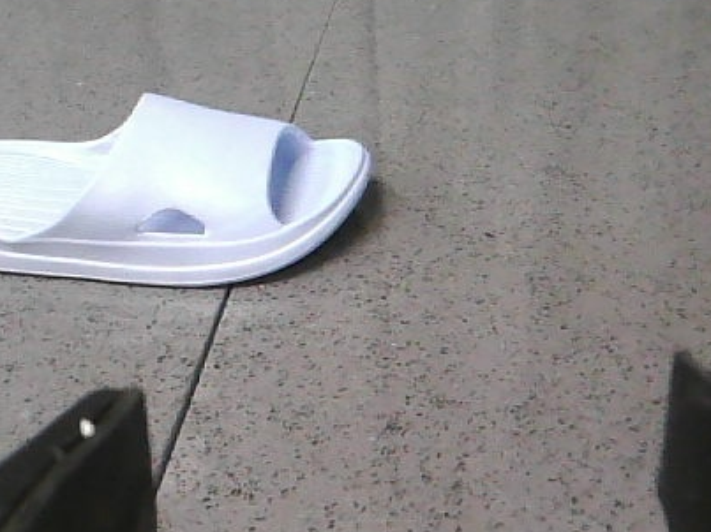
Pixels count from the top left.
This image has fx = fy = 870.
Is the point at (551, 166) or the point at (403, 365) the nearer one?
Going with the point at (403, 365).
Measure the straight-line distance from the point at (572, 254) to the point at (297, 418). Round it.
16 cm
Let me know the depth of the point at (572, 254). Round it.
Somewhere near 42 cm.
